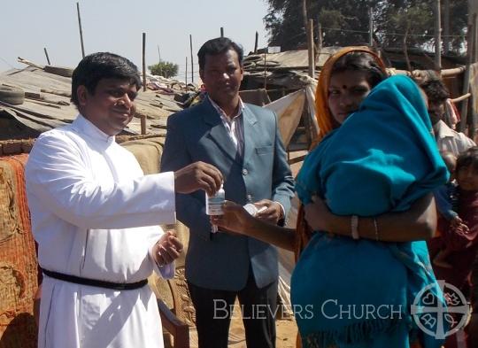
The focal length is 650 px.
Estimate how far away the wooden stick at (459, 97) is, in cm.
875.4
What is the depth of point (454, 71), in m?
9.227
